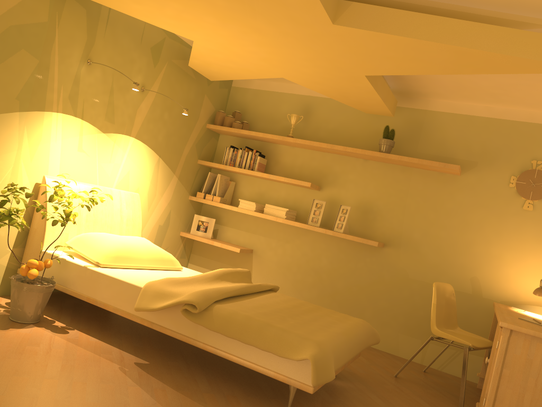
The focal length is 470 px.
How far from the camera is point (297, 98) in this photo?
16.4ft

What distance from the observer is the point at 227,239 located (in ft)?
16.9

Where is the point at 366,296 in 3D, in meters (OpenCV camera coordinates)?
(0.91, 0.89, 4.49)

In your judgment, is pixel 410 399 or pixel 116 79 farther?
pixel 116 79

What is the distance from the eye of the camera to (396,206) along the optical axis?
447 cm

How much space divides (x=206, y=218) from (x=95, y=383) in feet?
9.34

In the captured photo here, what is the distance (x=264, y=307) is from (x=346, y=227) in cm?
178

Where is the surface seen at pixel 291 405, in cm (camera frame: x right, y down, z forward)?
(12, 112, 262)

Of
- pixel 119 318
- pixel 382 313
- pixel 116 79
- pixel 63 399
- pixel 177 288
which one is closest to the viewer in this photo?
pixel 63 399

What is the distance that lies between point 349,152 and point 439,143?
2.71 feet

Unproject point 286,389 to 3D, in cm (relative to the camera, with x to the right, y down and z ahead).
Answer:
(9, 112, 283)

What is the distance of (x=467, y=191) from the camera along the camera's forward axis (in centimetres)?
422

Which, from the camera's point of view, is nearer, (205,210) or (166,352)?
(166,352)

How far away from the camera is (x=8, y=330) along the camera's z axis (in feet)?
8.86

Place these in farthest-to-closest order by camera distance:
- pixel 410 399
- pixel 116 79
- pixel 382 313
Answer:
1. pixel 382 313
2. pixel 116 79
3. pixel 410 399

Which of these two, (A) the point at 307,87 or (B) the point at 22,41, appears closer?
(B) the point at 22,41

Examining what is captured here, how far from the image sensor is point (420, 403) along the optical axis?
10.4 ft

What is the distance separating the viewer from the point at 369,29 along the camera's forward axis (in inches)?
105

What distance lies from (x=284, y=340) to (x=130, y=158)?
2.43 m

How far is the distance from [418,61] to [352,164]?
1.81m

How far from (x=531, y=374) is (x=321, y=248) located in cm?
236

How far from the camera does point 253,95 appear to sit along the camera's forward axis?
17.2 feet

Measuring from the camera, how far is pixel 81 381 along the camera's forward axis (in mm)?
2285
